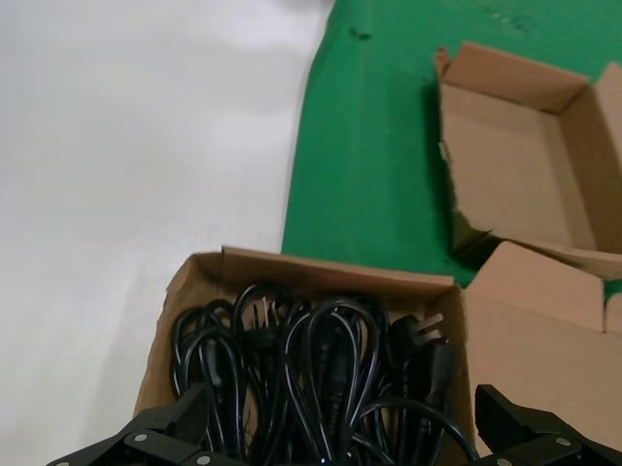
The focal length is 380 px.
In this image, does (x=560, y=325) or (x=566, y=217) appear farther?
(x=566, y=217)

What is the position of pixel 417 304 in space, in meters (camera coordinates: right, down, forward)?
(0.088, 0.059, 0.323)

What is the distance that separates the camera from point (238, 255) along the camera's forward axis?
263mm

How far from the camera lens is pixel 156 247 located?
1.019ft

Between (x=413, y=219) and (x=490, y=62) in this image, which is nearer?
(x=413, y=219)

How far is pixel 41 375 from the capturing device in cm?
25.5

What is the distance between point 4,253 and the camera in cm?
28.3

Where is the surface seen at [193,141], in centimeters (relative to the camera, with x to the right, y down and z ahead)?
(-11.4, -9.0, 36.3)

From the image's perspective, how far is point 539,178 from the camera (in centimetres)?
44.4

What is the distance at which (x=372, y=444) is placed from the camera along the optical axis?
0.237 meters

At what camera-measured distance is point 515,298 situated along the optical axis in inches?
12.26

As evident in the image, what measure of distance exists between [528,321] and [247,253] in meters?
0.236

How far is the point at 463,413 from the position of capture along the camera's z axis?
0.259m

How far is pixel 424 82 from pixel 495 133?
108 millimetres

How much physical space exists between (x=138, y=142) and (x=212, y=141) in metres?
0.066

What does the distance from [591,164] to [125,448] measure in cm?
52.7

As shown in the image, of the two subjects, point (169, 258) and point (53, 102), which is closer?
point (169, 258)

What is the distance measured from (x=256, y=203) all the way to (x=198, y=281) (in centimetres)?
9.5

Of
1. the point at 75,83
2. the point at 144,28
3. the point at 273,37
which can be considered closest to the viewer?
the point at 75,83

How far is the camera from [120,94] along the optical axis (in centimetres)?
36.8

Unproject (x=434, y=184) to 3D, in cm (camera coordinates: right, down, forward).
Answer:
(12.9, -5.3, 40.4)

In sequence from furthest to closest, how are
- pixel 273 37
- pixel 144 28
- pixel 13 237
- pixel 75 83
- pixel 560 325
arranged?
pixel 273 37 → pixel 144 28 → pixel 75 83 → pixel 560 325 → pixel 13 237

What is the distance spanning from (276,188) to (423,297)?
16.4cm
